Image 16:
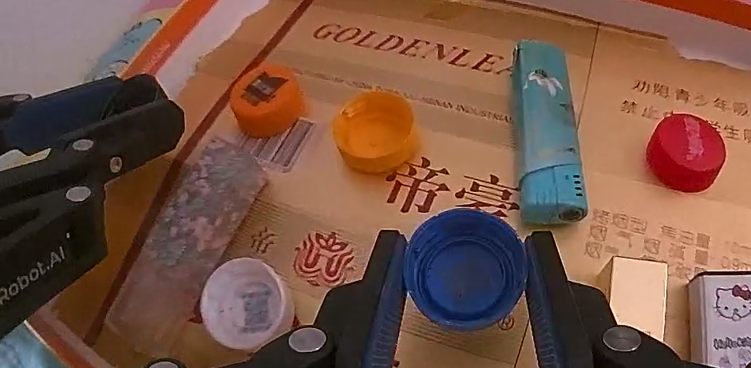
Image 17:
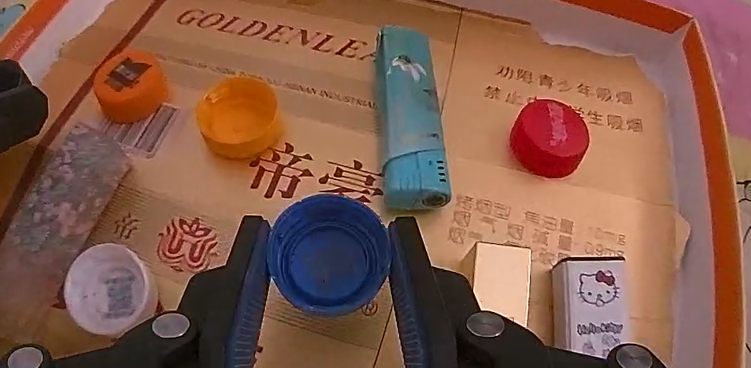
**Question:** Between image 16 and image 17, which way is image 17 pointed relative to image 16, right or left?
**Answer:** right

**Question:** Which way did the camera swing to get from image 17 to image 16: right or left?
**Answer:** left

